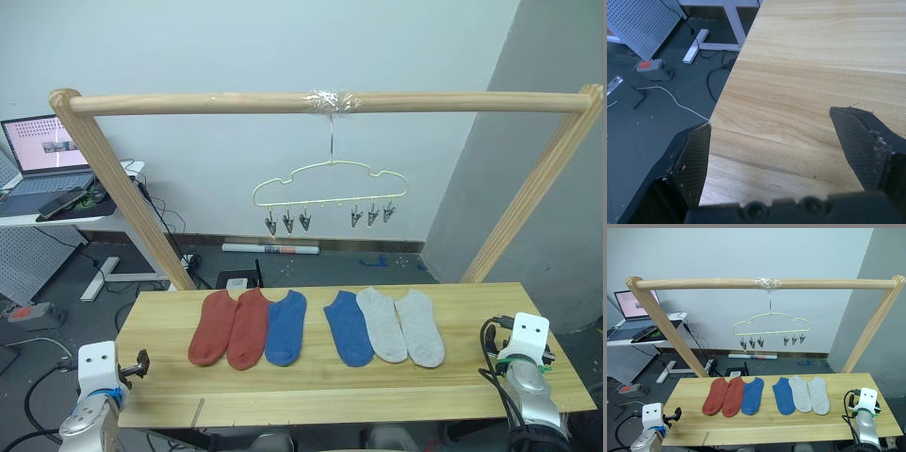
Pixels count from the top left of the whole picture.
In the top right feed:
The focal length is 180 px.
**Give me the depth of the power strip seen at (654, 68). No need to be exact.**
1088 millimetres

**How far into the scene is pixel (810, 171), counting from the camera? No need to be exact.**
142 millimetres

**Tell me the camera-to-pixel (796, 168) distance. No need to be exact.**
145 millimetres

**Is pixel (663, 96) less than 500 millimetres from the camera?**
no

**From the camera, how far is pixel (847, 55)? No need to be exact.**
194 millimetres

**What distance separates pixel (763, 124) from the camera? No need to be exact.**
171 millimetres

